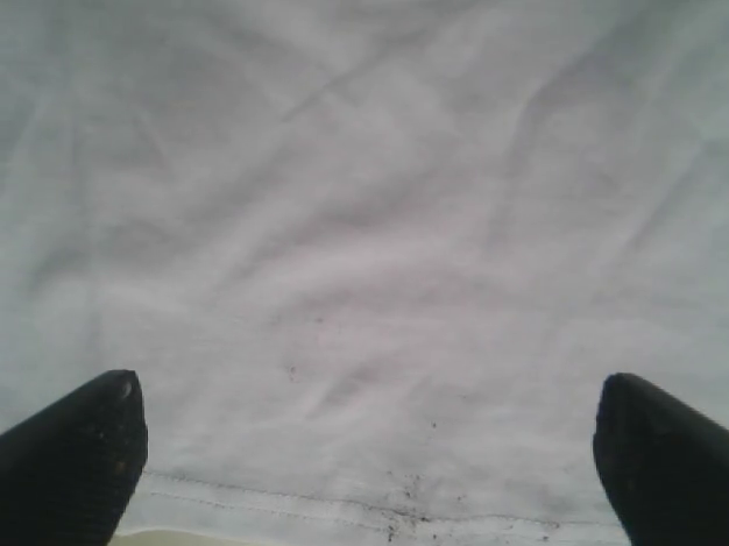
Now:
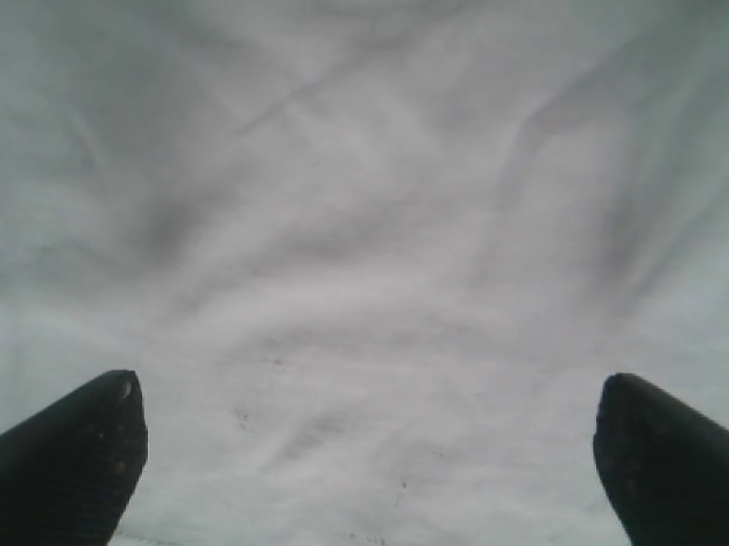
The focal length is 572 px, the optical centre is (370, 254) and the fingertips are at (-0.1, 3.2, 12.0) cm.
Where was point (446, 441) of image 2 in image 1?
[467, 384]
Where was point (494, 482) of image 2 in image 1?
[512, 420]
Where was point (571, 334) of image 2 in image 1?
[573, 287]
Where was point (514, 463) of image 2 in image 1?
[528, 403]
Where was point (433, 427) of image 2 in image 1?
[456, 373]
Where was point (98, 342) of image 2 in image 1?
[163, 309]
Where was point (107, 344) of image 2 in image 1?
[172, 310]
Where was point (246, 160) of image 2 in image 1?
[287, 143]
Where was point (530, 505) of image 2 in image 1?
[545, 440]
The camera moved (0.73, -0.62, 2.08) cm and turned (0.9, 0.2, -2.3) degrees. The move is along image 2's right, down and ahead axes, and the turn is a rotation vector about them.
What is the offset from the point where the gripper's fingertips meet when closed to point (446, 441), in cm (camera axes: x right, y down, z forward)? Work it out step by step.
Match in image 1: (467, 384)
Lens distortion: small
With the camera's turn undone = (467, 384) rotated by (-0.9, -0.2, 2.3) degrees = (460, 397)
Disparity in y = 397 − 441 = -44 px
Pixels from centre = 397 − 254 = 143 px
Depth = (focal length × move down − pixels from centre × move ahead) ÷ disparity = (572 × (-0.62) − 143 × 2.08) ÷ (-44) = (-354.64 − 297.44) ÷ (-44) = -652.08 ÷ (-44) = 14.8 cm
Right of the camera = (x − centre x) × depth ÷ focal length = (446 − 370) × 14.8 ÷ 572 = 2.0 cm
Down from the camera = (y − centre y) × depth ÷ focal length = (441 − 254) × 14.8 ÷ 572 = 4.8 cm
From the fingertips = (right, down, depth) − fingertips = (2.0, 4.8, 14.8) − (-0.1, 3.2, 12.0) = (2.1, 1.6, 2.8) cm
Between the fingers? no
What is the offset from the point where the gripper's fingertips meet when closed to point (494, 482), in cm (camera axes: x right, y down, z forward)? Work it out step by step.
Match in image 1: (512, 420)
Lens distortion: small
With the camera's turn undone = (512, 420) rotated by (-0.9, -0.2, 2.3) degrees = (504, 435)
Disparity in y = 435 − 482 = -47 px
Pixels from centre = 435 − 254 = 181 px
Depth = (focal length × move down − pixels from centre × move ahead) ÷ disparity = (572 × (-0.62) − 181 × 2.08) ÷ (-47) = (-354.64 − 376.48) ÷ (-47) = -731.12 ÷ (-47) = 15.6 cm
Right of the camera = (x − centre x) × depth ÷ focal length = (494 − 370) × 15.6 ÷ 572 = 3.4 cm
Down from the camera = (y − centre y) × depth ÷ focal length = (482 − 254) × 15.6 ÷ 572 = 6.2 cm
From the fingertips = (right, down, depth) − fingertips = (3.4, 6.2, 15.6) − (-0.1, 3.2, 12.0) = (3.5, 3.0, 3.6) cm
Between the fingers? no
